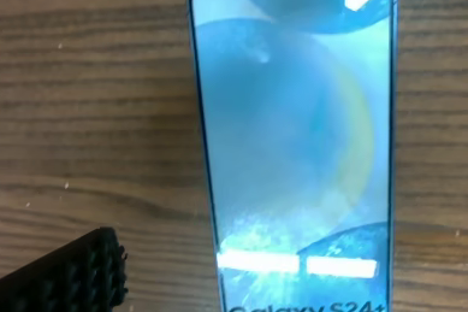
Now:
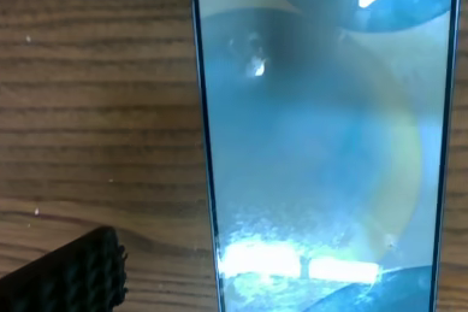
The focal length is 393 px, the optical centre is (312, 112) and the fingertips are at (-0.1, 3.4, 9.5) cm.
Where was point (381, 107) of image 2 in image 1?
[341, 96]
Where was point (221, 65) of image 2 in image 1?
[213, 67]
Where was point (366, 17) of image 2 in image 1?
[325, 23]
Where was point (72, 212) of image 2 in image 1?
[95, 186]
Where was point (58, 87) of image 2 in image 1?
[83, 84]
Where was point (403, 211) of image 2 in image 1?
[361, 178]
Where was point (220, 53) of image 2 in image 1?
[212, 56]
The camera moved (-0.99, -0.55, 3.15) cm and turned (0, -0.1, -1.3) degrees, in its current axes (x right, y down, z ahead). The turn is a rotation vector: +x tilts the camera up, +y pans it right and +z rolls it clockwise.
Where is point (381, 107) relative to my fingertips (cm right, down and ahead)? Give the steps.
In image 1: (341, 96)
Lens distortion: small
Corrected for the turn = (341, 96) rotated by (0, 0.1, 1.3) degrees = (342, 97)
Parallax in x = 342 - 381 = -39 px
Pixels from centre = 342 - 312 = 30 px
Depth = (focal length * move right - pixels from centre * move ahead) / parallax = (393 * (-0.99) - 30 * 3.15) / (-39) = (-389.07 - 94.5) / (-39) = -483.57 / (-39) = 12.4 cm
Right of the camera = (x - centre x) * depth / focal length = (381 - 312) * 12.4 / 393 = 2.2 cm
Down from the camera = (y - centre y) * depth / focal length = (107 - 112) * 12.4 / 393 = -0.2 cm
Offset = (right, down, depth) - fingertips = (2.2, -0.2, 12.4) - (-0.1, 3.4, 9.5) = (2.3, -3.6, 2.9) cm
Between the fingers? no
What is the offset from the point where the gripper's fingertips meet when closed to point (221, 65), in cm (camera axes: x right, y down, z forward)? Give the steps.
In image 1: (213, 67)
Lens distortion: small
Corrected for the turn = (213, 67) rotated by (0, 0.1, 1.3) degrees = (215, 65)
Parallax in x = 215 - 221 = -6 px, too small to triangulate
Depth ≈ 11.3 cm
Right of the camera = (x - centre x) * depth / focal length = (221 - 312) * 11.3 / 393 = -2.6 cm
Down from the camera = (y - centre y) * depth / focal length = (65 - 112) * 11.3 / 393 = -1.4 cm
Offset = (right, down, depth) - fingertips = (-2.6, -1.4, 11.3) - (-0.1, 3.4, 9.5) = (-2.5, -4.8, 1.8) cm
Between the fingers? no
